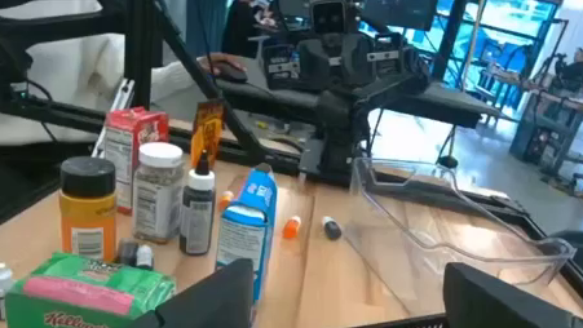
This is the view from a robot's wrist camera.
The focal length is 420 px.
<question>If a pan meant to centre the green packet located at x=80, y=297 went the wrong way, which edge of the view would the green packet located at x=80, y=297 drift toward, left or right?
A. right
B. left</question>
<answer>B</answer>
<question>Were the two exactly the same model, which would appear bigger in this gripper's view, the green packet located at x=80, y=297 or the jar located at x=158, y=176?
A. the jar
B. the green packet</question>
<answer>B</answer>
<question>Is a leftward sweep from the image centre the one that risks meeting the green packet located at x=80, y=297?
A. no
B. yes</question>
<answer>B</answer>
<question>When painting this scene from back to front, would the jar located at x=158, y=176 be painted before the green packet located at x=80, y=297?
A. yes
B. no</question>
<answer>A</answer>
